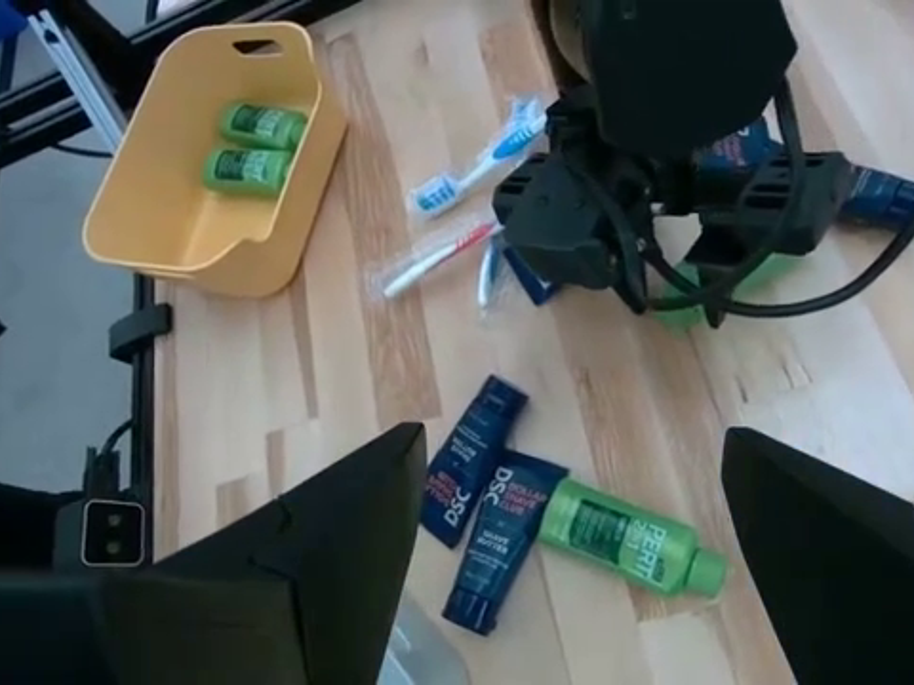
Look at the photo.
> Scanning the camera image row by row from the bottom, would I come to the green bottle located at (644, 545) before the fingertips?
yes
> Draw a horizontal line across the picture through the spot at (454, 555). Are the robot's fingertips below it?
no
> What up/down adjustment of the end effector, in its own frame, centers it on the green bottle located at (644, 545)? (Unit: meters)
0.153 m down
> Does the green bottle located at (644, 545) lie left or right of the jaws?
right
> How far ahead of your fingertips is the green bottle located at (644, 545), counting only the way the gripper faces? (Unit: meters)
0.166 m
